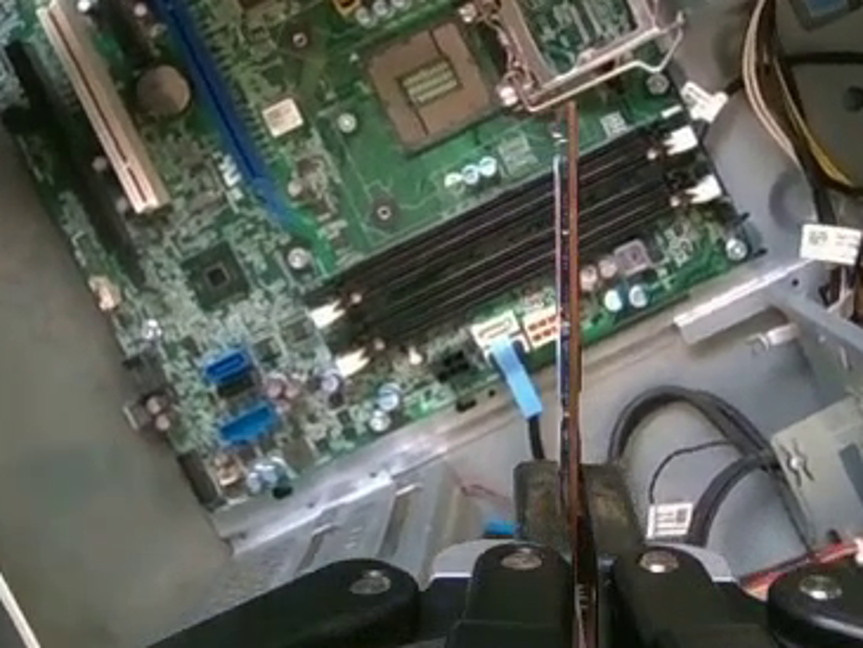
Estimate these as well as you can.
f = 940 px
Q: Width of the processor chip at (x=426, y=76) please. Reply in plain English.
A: The true width of the processor chip at (x=426, y=76) is 0.04 metres.
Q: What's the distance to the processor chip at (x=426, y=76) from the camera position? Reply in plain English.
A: The image puts the processor chip at (x=426, y=76) at a depth of 0.36 metres.
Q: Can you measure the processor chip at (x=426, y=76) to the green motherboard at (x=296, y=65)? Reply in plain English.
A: As the crow flies, the processor chip at (x=426, y=76) to the green motherboard at (x=296, y=65) is 0.05 metres.
